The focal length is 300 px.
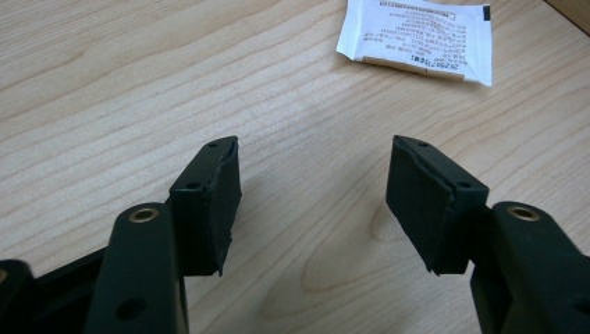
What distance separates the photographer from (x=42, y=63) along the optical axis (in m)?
0.123

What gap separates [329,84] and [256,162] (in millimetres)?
46

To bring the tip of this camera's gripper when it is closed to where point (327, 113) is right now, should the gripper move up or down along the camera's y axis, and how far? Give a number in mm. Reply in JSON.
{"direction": "up", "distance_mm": 28}

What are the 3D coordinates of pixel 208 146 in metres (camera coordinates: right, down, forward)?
(-0.025, -0.006, 0.088)

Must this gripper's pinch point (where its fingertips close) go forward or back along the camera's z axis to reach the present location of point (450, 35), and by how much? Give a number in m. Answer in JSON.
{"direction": "forward", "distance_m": 0.022}

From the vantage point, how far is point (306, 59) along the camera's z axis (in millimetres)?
132

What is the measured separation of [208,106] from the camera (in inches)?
4.73

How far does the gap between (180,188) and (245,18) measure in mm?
102

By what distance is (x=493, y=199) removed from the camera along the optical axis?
112mm

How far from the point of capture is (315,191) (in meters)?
0.110

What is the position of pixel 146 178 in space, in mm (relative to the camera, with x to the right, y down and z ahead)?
(-53, 4, 108)

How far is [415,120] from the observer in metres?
0.123

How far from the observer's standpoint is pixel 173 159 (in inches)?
4.38

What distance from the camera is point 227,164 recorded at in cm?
8.3

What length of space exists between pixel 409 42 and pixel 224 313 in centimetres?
12.9

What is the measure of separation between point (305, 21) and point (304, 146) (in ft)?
0.210

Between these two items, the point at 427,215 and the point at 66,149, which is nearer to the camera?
the point at 427,215

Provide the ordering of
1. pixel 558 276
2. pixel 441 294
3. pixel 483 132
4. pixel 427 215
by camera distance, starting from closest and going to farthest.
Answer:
1. pixel 558 276
2. pixel 427 215
3. pixel 441 294
4. pixel 483 132

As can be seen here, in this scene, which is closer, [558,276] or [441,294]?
[558,276]

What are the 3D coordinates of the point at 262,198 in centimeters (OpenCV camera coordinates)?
(-1.1, 1.1, 10.8)

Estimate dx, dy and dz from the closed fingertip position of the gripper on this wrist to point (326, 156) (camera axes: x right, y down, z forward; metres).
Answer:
(0.002, -0.010, 0.003)

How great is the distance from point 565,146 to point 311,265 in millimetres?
115

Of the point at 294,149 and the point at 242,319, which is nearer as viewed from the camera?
the point at 242,319

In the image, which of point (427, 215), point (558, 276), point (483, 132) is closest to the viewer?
point (558, 276)

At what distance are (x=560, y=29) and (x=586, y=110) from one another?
0.046 meters

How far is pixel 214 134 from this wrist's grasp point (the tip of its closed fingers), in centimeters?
4.5

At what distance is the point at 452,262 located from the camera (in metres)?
0.073
